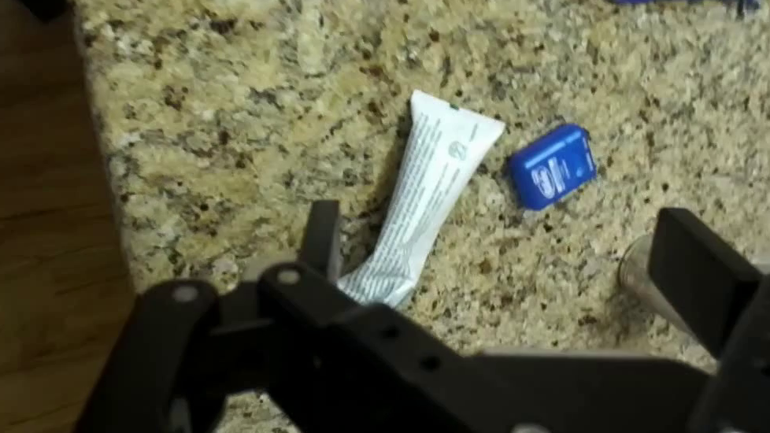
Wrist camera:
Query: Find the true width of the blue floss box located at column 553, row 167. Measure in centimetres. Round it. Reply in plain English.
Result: The width of the blue floss box located at column 553, row 167 is 6 centimeters.
